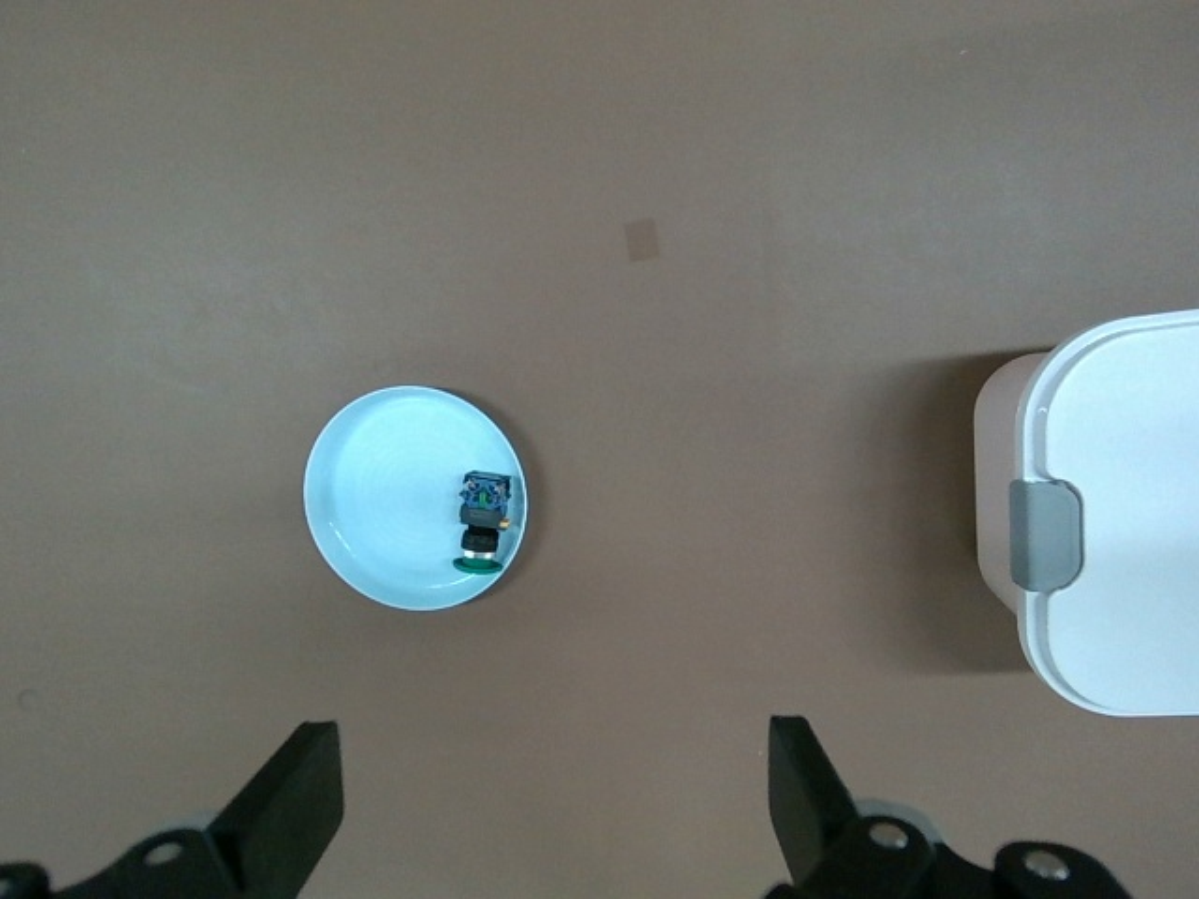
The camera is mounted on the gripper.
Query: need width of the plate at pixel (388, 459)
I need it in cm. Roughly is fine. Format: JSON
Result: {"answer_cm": 18}
